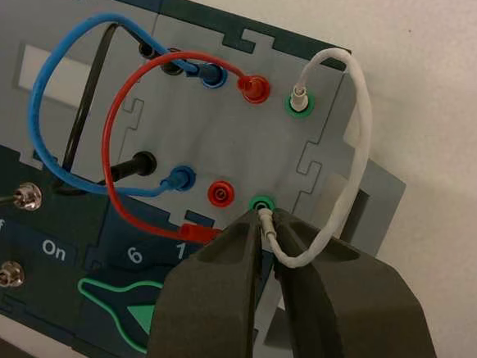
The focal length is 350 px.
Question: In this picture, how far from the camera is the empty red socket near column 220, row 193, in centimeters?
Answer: 18.3 centimeters

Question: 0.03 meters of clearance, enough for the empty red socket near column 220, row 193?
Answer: Yes

